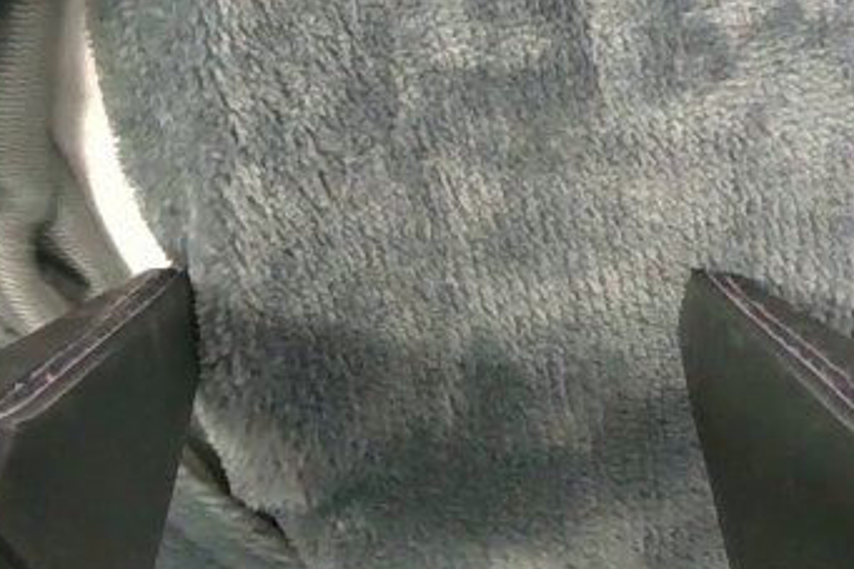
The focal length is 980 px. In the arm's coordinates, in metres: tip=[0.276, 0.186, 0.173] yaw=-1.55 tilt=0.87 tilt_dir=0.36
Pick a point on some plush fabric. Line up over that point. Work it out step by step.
Plush fabric: at (649, 58)
Spot straight below the gripper: (421, 295)
Offset right in the picture ≈ 0.034 m
Offset up in the picture ≈ 0.035 m
Picture right, in the arm's axes = (cos(yaw), sin(yaw)) = (cos(-1.55), sin(-1.55)) = (0.021, -1.000)
Picture up, in the arm's axes = (-sin(yaw), cos(yaw)) = (1.000, 0.021)
Move = offset right * picture right + offset up * picture up = 0.034 * (0.021, -1.000) + 0.035 * (1.000, 0.021) = (0.036, -0.033) m
New position = tip + move = (0.276, 0.186) + (0.036, -0.033) = (0.312, 0.153) m
Distance to move = sqrt(0.036^2 + (-0.033)^2) = 0.049 m
Already lined up (within 0.02 m)? 0.049 >= 0.02, so no
